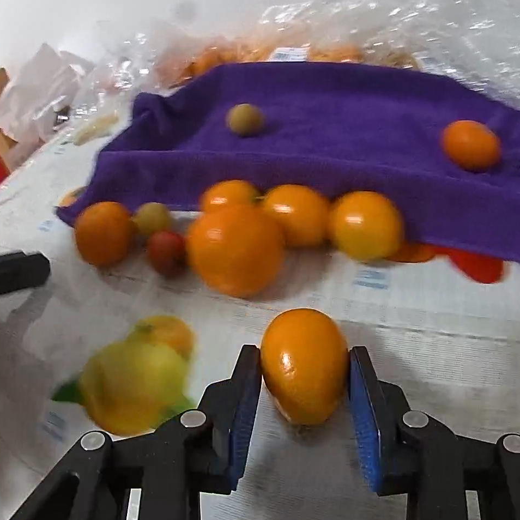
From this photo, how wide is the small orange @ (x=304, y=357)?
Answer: 2.8cm
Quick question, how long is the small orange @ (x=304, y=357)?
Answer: 3.9cm
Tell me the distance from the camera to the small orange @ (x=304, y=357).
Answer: 10.0cm
